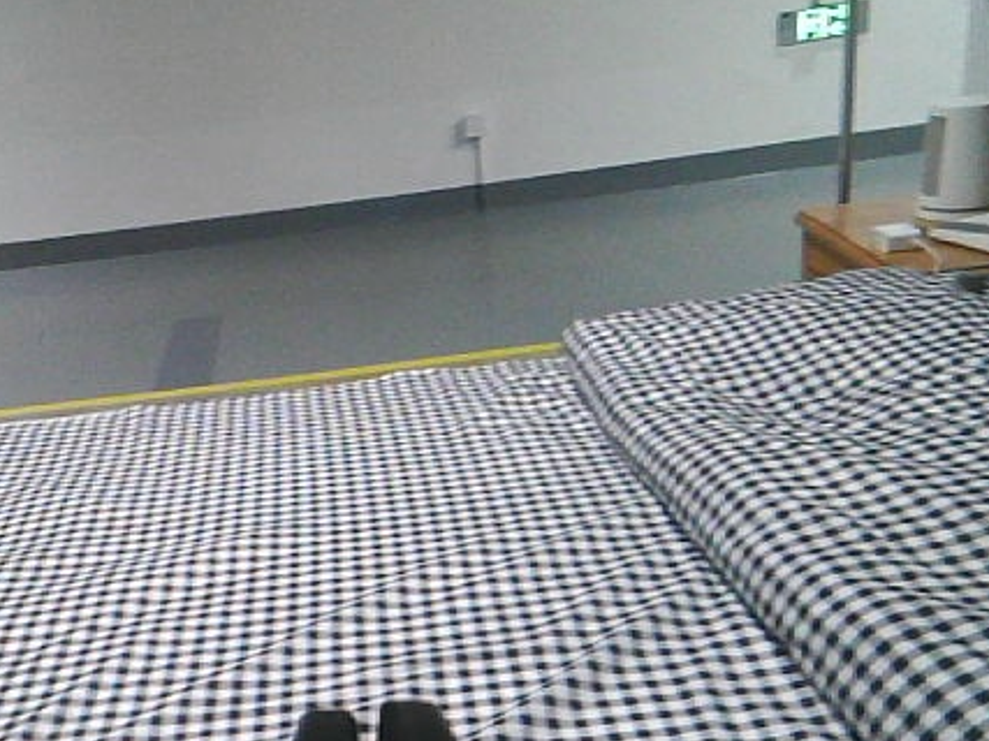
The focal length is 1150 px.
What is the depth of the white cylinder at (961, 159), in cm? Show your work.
Physical span ≈ 17.6 cm
Endpoints: (959, 208), (964, 97)
Apparent span = √((964 − 959)² + (208 − 97)²) = 111 px
Depth = focal length × physical span ÷ apparent span = 1150 × 17.6 ÷ 111 = 182.3 cm
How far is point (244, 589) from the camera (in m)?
1.08
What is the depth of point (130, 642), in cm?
101.8
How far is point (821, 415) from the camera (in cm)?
116.4
